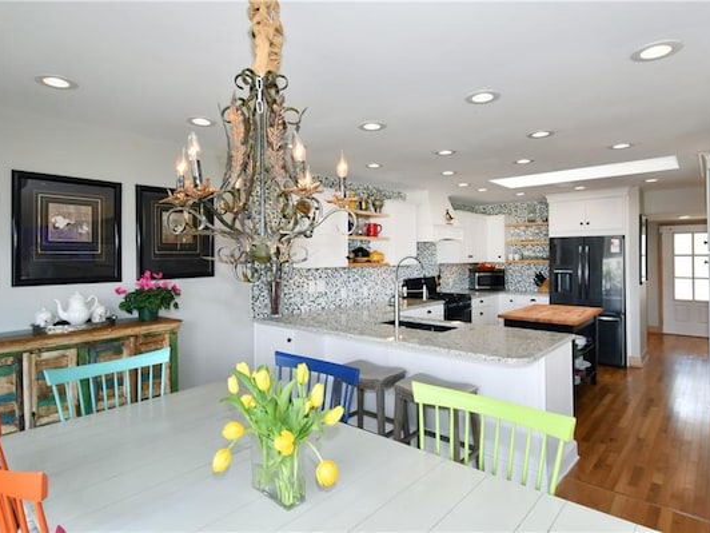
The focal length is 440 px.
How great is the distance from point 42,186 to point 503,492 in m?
2.97

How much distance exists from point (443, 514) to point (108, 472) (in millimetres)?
1004

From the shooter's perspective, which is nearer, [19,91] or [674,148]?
[19,91]

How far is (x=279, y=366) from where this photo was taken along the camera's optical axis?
227 centimetres

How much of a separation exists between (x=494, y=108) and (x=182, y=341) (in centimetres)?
270

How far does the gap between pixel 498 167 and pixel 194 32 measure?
10.5ft

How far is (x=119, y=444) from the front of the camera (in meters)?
1.54

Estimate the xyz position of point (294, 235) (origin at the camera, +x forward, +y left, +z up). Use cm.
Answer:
(147, 20, 10)

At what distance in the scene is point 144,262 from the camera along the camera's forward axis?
3.13m

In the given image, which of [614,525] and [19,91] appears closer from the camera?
[614,525]

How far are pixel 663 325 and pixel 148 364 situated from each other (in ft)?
28.5

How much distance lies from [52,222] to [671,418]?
16.4 ft

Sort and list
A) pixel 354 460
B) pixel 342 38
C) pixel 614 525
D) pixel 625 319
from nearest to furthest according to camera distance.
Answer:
pixel 614 525
pixel 354 460
pixel 342 38
pixel 625 319

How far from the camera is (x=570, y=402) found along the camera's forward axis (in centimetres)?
295

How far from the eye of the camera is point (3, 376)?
2.29 metres

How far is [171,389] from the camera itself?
2.90 metres

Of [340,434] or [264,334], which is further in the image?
[264,334]

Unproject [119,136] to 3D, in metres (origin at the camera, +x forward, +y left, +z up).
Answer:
(3.01, 1.62, 0.89)

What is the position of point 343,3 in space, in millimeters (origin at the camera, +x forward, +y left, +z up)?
(1510, 39, 906)

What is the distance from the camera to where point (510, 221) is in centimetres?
702

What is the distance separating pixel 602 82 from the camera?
7.18 ft

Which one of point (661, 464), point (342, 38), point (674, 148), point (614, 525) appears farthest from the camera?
point (674, 148)

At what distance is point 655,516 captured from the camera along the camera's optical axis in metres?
2.36
